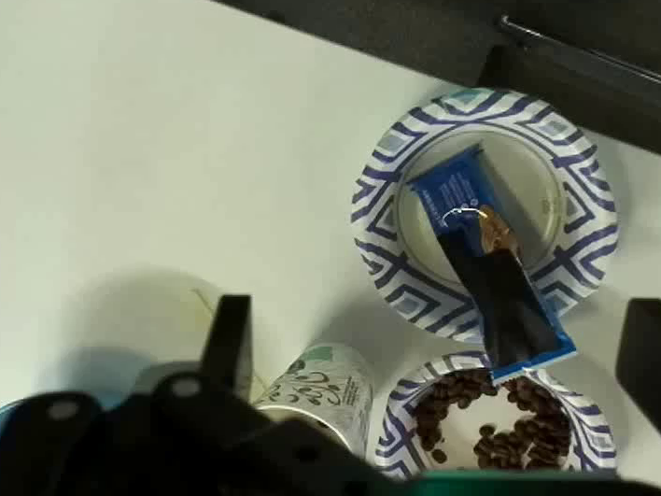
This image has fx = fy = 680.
Along the viewing direction, how far away is pixel 294,163? Roughly is fine. Tell me briefly.
From the lens, pixel 294,163 is about 45 centimetres away.
70 centimetres: is pixel 599,21 farther than that from the camera? True or false?
true
Camera-to-pixel 425,27 range? Roughly is fine. Tell me briefly.
In this image, the depth of pixel 425,27 is roughly 118 centimetres.
Along the viewing direction, how far away is pixel 116,401? Roughly is fine. Tell me briefly.
Pixel 116,401 appears at a camera distance of 54 centimetres.
the depth at pixel 3,457? Roughly is fine. Tell me briefly.
Pixel 3,457 lies at roughly 10 centimetres from the camera.
How far from the camera would you say pixel 450,63 is? Roughly is fine. Tell me briefly.
From the lens, pixel 450,63 is about 119 centimetres away.
